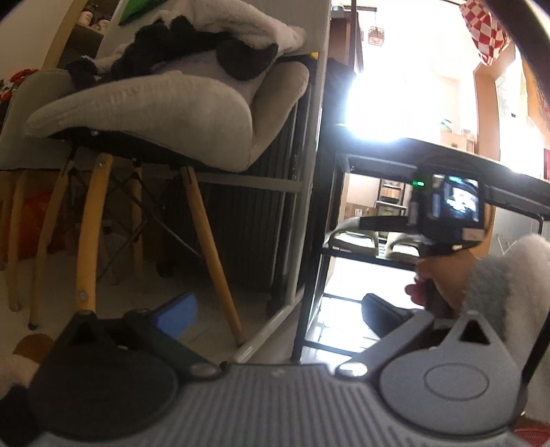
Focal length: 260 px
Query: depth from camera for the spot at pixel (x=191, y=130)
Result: 26.6cm
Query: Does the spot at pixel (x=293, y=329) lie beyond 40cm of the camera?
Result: Yes
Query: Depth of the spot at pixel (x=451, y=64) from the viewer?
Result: 200.9cm
